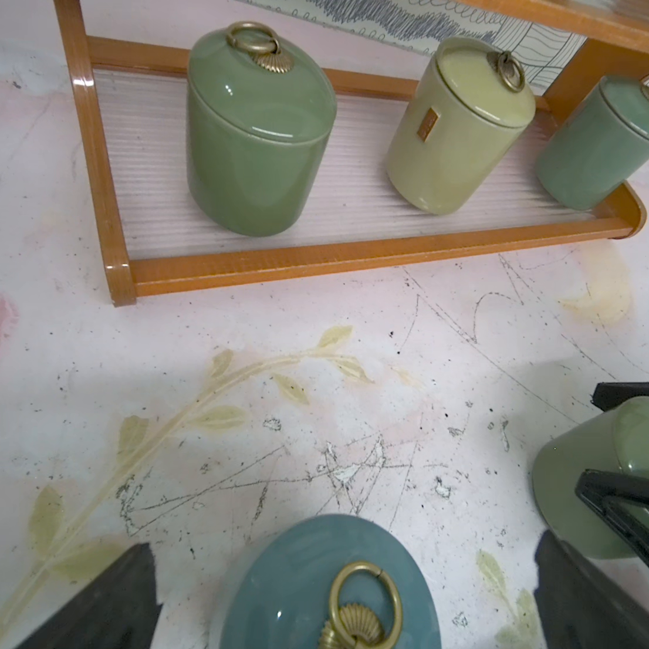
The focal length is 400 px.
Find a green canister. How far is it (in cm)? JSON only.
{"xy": [621, 125], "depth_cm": 33.2}
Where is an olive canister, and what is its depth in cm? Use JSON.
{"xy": [260, 91], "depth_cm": 18.5}
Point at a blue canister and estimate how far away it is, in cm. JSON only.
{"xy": [323, 622], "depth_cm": 11.7}
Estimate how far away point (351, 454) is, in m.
0.23
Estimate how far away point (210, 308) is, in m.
0.24
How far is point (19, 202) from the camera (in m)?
0.23
